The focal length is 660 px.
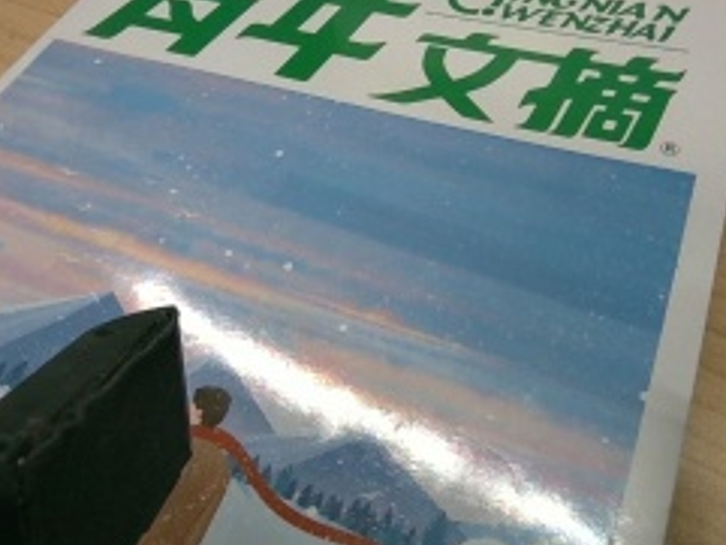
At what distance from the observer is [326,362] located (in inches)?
4.82

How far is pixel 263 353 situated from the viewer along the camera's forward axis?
0.412ft

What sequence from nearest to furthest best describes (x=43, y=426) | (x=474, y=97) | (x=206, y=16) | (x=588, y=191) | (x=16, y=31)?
(x=43, y=426) → (x=588, y=191) → (x=474, y=97) → (x=206, y=16) → (x=16, y=31)

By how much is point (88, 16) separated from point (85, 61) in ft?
0.067

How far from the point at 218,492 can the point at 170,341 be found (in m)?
0.038

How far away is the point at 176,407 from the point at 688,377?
85 mm

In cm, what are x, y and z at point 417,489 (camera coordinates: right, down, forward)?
(0.9, 3.6, 10.7)

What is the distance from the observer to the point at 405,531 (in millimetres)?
104

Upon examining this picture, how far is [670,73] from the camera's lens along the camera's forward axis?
0.150 metres

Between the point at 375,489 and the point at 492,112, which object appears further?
the point at 492,112

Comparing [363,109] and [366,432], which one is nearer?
[366,432]

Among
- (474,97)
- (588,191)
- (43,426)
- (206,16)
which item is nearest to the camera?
(43,426)

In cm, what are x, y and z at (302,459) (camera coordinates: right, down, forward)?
(-1.0, 3.2, 11.3)

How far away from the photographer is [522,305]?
0.123 m

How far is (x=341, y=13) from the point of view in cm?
18.0

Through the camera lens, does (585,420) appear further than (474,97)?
No

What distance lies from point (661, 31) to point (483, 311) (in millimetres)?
91

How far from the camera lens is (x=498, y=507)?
0.339ft

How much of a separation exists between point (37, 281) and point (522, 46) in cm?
12.5

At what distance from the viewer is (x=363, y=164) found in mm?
149

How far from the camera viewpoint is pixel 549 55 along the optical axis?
0.160 meters

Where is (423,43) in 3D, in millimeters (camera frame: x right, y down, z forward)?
(16, -59, 169)
